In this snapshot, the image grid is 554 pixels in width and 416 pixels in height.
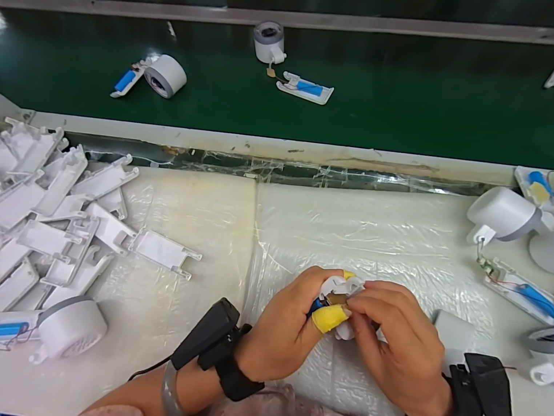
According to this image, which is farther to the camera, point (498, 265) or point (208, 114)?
point (208, 114)

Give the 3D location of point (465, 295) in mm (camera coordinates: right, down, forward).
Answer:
(254, 117, 331)

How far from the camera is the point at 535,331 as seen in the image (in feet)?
1.03

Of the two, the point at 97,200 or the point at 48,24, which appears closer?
the point at 97,200

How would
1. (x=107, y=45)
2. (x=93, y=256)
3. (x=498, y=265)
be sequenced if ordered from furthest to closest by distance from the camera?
(x=107, y=45) → (x=93, y=256) → (x=498, y=265)

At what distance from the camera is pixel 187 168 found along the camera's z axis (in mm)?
424

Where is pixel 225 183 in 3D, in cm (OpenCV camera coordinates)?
(-8.5, -4.0, 40.1)

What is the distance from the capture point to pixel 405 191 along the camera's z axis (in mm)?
391

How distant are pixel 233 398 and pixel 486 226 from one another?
370 millimetres

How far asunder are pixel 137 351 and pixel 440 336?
391 millimetres

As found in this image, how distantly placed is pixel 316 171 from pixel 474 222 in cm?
23.6

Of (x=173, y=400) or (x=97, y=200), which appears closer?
(x=173, y=400)

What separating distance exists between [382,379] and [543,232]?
0.31 m

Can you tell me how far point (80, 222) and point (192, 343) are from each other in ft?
0.92

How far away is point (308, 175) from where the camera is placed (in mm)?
413

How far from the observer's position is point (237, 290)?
0.34 meters

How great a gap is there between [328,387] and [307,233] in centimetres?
19.8

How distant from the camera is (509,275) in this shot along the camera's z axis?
335mm

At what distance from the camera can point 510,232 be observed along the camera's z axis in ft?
1.02

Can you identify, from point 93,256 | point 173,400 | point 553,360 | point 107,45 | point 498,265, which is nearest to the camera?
point 173,400

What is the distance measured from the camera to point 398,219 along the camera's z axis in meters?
0.37

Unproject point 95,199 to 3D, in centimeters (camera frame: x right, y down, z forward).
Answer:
(-28.7, -1.4, 38.8)

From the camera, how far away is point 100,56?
2.780 feet
